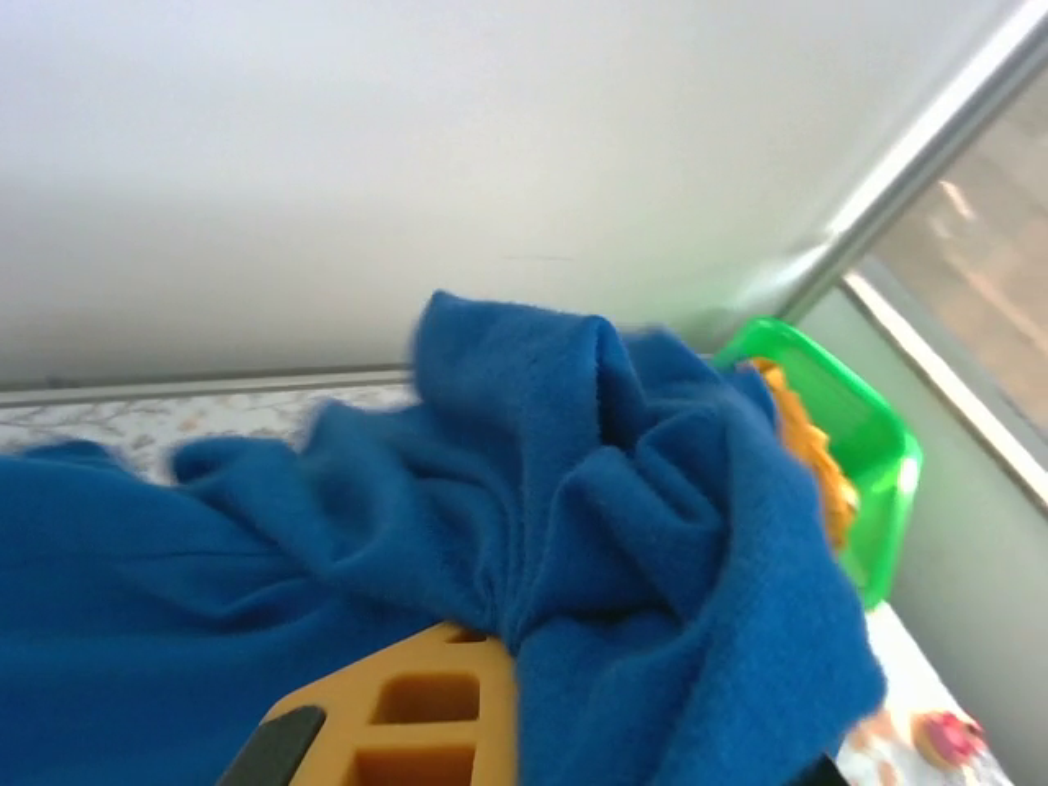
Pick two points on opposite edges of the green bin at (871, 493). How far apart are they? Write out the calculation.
True size ≈ 30.9 cm
Opposite edges: (762, 318), (902, 542)
Apparent size = √((902 - 762)² + (542 - 318)²) = 264 px
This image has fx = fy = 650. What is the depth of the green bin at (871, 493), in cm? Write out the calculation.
Depth = focal length · true size / apparent size = 650 · 30.9 / 264 = 76.1 cm
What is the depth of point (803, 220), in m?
0.766
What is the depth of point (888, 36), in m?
0.582
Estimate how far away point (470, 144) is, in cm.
50.6
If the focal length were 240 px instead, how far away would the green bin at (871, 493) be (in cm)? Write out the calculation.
Depth = focal length · true size / apparent size = 240 · 30.9 / 264 = 28.1 cm
